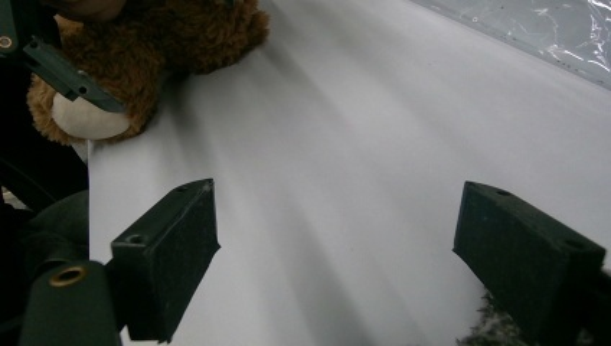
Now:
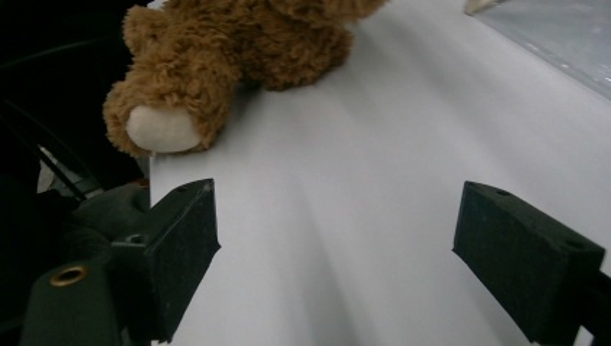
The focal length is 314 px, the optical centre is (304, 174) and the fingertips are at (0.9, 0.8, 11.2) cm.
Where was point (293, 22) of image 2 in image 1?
[202, 4]
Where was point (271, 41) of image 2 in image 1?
[186, 24]
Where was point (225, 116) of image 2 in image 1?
[152, 98]
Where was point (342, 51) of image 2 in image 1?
[259, 30]
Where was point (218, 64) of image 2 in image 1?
[136, 48]
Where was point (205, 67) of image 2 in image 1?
[122, 50]
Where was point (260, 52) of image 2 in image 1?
[178, 36]
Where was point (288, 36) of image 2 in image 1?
[201, 18]
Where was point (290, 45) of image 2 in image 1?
[204, 26]
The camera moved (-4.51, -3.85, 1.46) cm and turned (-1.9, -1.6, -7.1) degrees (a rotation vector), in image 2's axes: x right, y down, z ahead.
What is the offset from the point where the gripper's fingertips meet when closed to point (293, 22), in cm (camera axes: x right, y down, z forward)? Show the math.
Same point in image 1: (202, 4)
Lens distortion: small
Without the rotation = (202, 4) rotated by (1.9, 1.6, 7.1) degrees = (232, -19)
Parallax in x = 232 - 293 = -61 px
Pixels from centre = 232 - 304 = -72 px
Depth = (focal length * move right - pixels from centre * move ahead) / parallax = (314 * (-4.51) - (-72) * 1.46) / (-61) = (-1416.14 - (-105.12)) / (-61) = -1311.02 / (-61) = 21.5 cm
Right of the camera = (x - centre x) * depth / focal length = (293 - 304) * 21.5 / 314 = -0.8 cm
Down from the camera = (y - centre y) * depth / focal length = (22 - 174) * 21.5 / 314 = -10.4 cm
Offset = (right, down, depth) - fingertips = (-0.8, -10.4, 21.5) - (0.9, 0.8, 11.2) = (-1.7, -11.2, 10.3) cm
Between the fingers? no
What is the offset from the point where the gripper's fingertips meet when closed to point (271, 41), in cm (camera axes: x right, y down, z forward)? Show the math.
Same point in image 1: (186, 24)
Lens distortion: small
Without the rotation = (186, 24) rotated by (1.9, 1.6, 7.1) degrees = (214, -1)
Parallax in x = 214 - 271 = -57 px
Pixels from centre = 214 - 304 = -90 px
Depth = (focal length * move right - pixels from centre * move ahead) / parallax = (314 * (-4.51) - (-90) * 1.46) / (-57) = (-1416.14 - (-131.4)) / (-57) = -1284.74 / (-57) = 22.5 cm
Right of the camera = (x - centre x) * depth / focal length = (271 - 304) * 22.5 / 314 = -2.4 cm
Down from the camera = (y - centre y) * depth / focal length = (41 - 174) * 22.5 / 314 = -9.5 cm
Offset = (right, down, depth) - fingertips = (-2.4, -9.5, 22.5) - (0.9, 0.8, 11.2) = (-3.3, -10.3, 11.3) cm
Between the fingers? no
